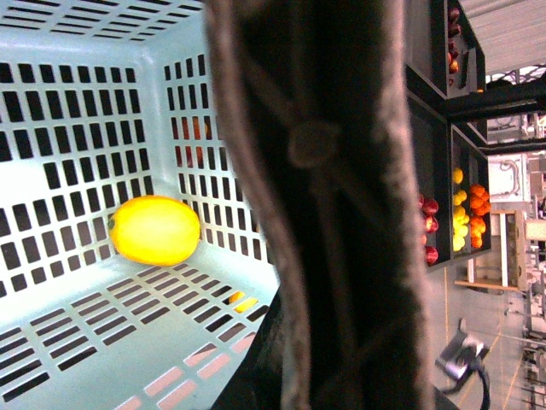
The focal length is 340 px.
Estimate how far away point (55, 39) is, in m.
0.26
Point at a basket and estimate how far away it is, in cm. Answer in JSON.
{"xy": [77, 51], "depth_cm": 27.4}
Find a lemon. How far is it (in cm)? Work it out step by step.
Position in the image: (155, 231)
Opposite edges: (109, 230), (200, 230)
Span in pixels = 200 − 109 = 91 px
Actual span ≈ 8.1 cm
Depth = focal length × actual span / span in pixels = 340 × 8.1 / 91 = 30.3 cm
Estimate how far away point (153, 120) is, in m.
0.33
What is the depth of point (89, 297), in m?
0.30
